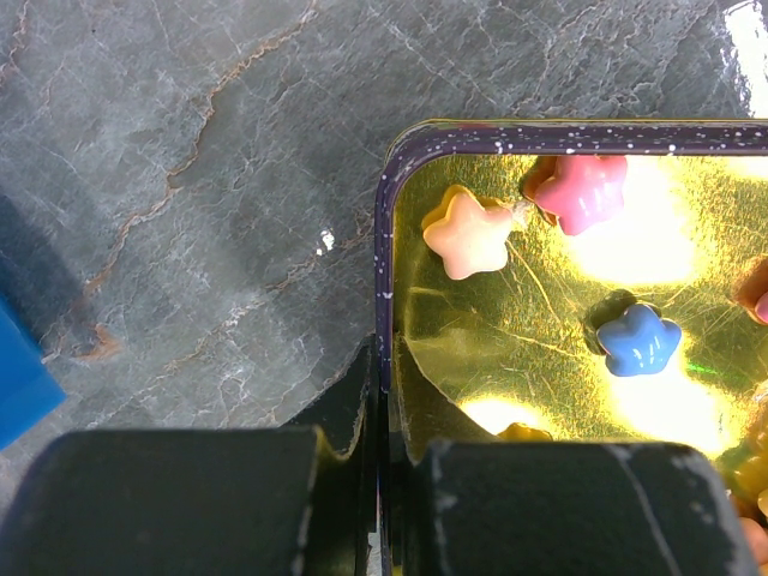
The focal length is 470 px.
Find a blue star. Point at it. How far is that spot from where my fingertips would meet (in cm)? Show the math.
Where the fingertips would meet: pixel (385, 348), depth ≈ 14.9 cm
Blue star: pixel (641, 341), depth ≈ 14.2 cm
Forward = object depth − fingertip depth = 14.2 − 14.9 = -0.7 cm
Right of the fingertips ≈ 7.8 cm
Down from the fingertips ≈ -0.3 cm
Total distance = √(forward² + right² + down²) = √((-0.7)² + 7.8² + (-0.3)²) = 7.8 cm
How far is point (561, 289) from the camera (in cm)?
15.0
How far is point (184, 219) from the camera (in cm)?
15.8
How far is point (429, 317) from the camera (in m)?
0.155
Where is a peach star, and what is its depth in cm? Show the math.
Location: (471, 234)
Edge pixels: (435, 222), (507, 258)
Span in the image = √((507 − 435)² + (258 − 222)²) = 80 px
Real span ≈ 2.4 cm
Depth = focal length × real span ÷ span in the image = 470 × 2.4 ÷ 80 = 14.1 cm
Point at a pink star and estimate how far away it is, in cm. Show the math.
Location: (582, 192)
Edge pixels: (535, 193), (622, 196)
Span in the image = √((622 − 535)² + (196 − 193)²) = 87 px
Real span ≈ 2.2 cm
Depth = focal length × real span ÷ span in the image = 470 × 2.2 ÷ 87 = 11.9 cm
